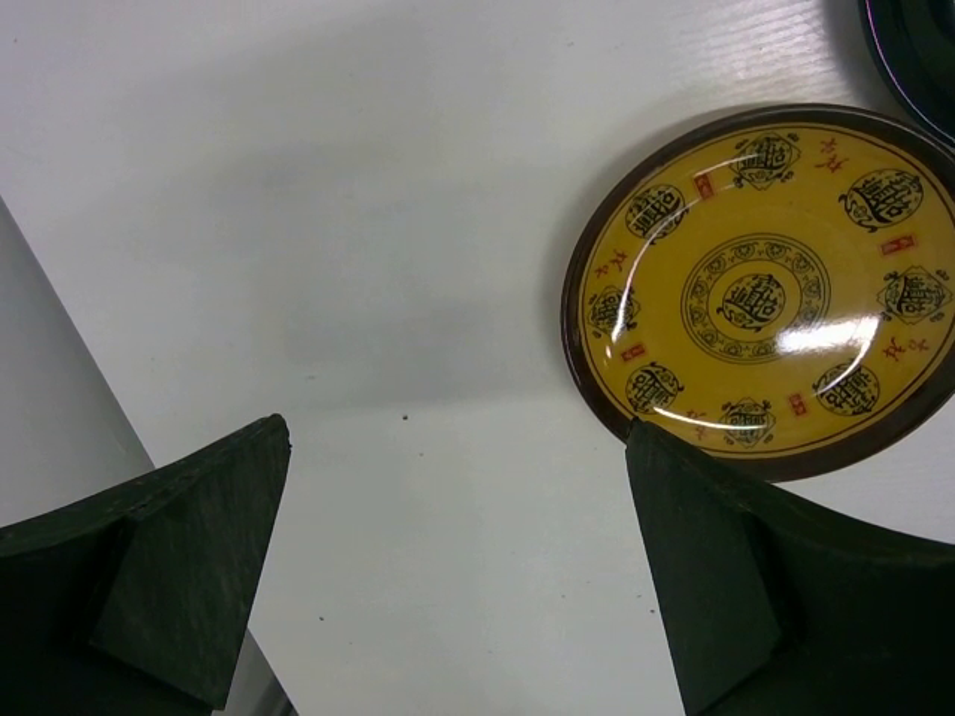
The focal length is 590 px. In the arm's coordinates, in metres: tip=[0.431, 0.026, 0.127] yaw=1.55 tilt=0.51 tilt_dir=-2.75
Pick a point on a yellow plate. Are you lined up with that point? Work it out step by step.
Yellow plate: pixel (761, 284)
Spot straight below the gripper: (525, 298)
Error right in the image ≈ 0.094 m
Error up in the image ≈ 0.012 m
Image right, in the arm's axes = (cos(yaw), sin(yaw)) = (cos(1.55), sin(1.55)) = (0.021, 1.000)
Image up, in the arm's axes = (-sin(yaw), cos(yaw)) = (-1.000, 0.021)
Move = error right × image right + error up × image up = 0.094 × (0.021, 1.000) + 0.012 × (-1.000, 0.021) = (-0.010, 0.094) m
New position = tip + move = (0.431, 0.026) + (-0.010, 0.094) = (0.421, 0.120) m
Length of the move = √((-0.010)² + 0.094²) = 0.095 m
Lined up (within 0.02 m)? 0.095 ≥ 0.02, so no
